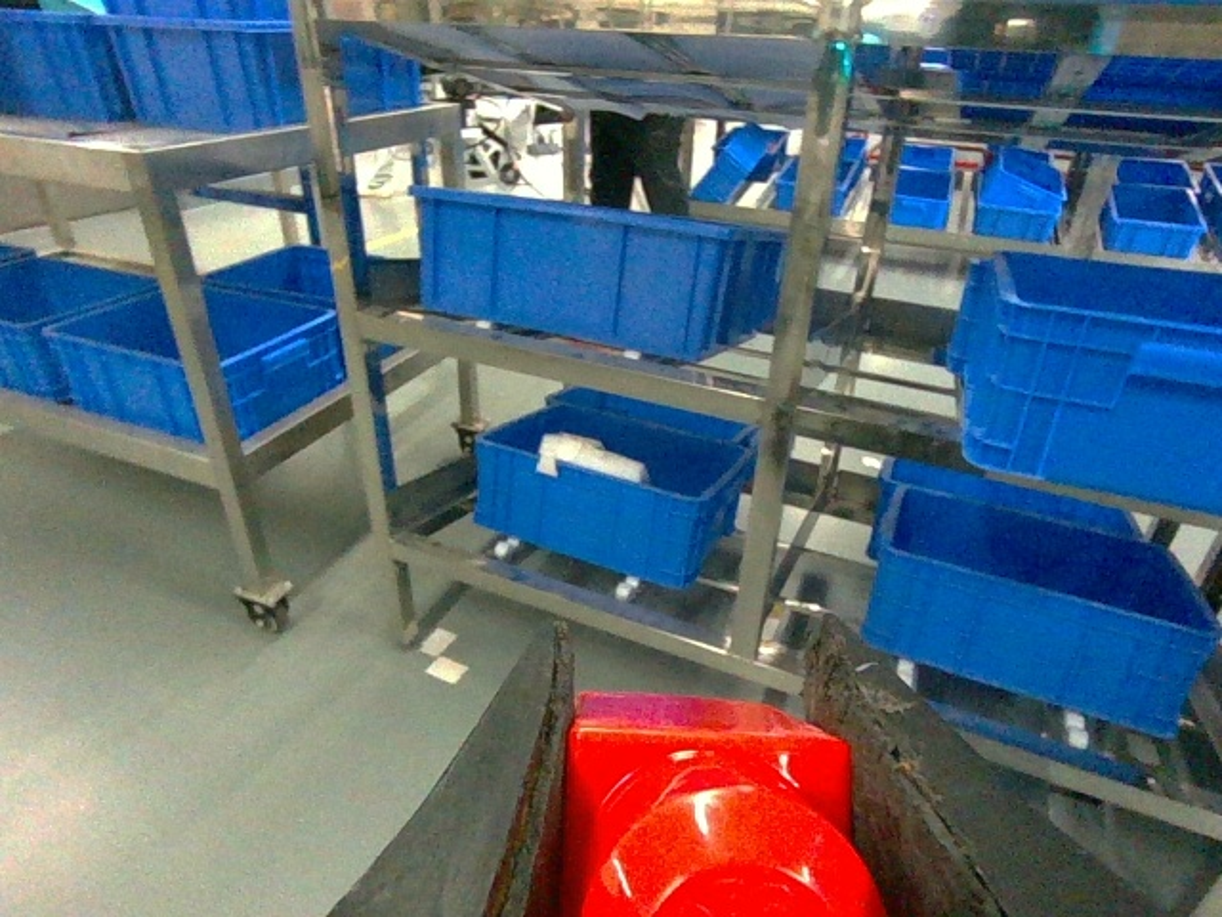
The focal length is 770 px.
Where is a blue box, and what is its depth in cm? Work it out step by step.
Pixel: (655, 530)
Edge pixels: (478, 459), (732, 523)
Size in the image = sqrt((732 - 478)**2 + (523 - 459)**2) = 262 px
Real size ~ 45.9 cm
Depth = focal length * real size / size in the image = 770 * 45.9 / 262 = 134.9 cm
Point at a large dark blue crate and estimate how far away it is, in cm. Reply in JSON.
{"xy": [277, 344], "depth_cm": 140.5}
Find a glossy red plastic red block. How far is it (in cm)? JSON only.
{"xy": [707, 807], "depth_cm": 7.3}
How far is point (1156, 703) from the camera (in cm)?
101.7
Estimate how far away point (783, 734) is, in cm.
8.3
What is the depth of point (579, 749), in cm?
7.6
